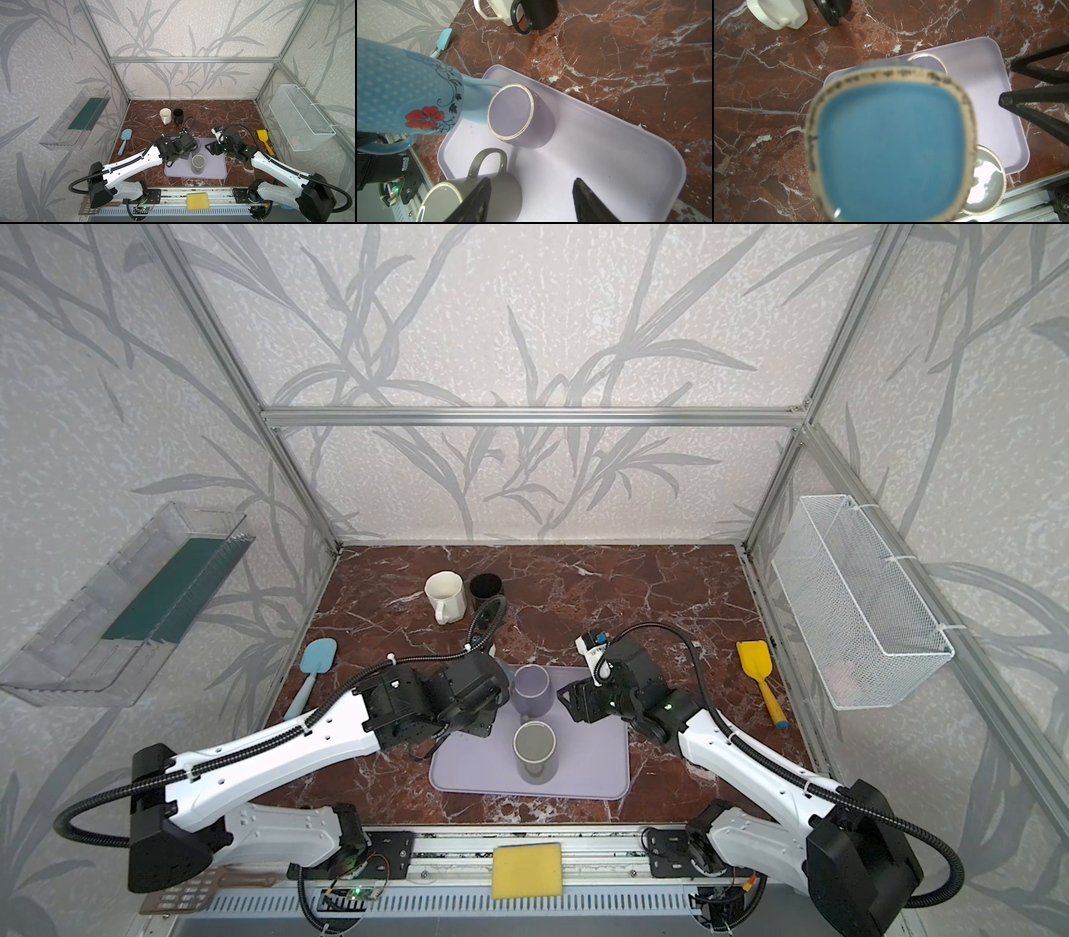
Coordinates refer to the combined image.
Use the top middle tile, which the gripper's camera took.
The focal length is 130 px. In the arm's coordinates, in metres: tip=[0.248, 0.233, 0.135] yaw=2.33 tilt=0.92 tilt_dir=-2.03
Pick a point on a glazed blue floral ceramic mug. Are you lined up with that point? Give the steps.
Glazed blue floral ceramic mug: at (405, 92)
Spot straight below the gripper: (560, 173)
Gap right in the image: about -0.100 m
Gap up in the image: about 0.072 m
Image right, in the arm's axes = (cos(yaw), sin(yaw)) = (cos(2.33), sin(2.33)) = (-0.688, 0.725)
Image up, in the arm's axes = (-sin(yaw), cos(yaw)) = (-0.725, -0.688)
Move = gap right * image right + gap up * image up = -0.100 * (-0.688, 0.725) + 0.072 * (-0.725, -0.688) = (0.017, -0.122) m
New position = tip + move = (0.248, 0.233) + (0.017, -0.122) = (0.265, 0.111) m
Distance to move = sqrt(0.017^2 + (-0.122)^2) = 0.123 m
Lined up (within 0.02 m)? 0.123 >= 0.02, so no
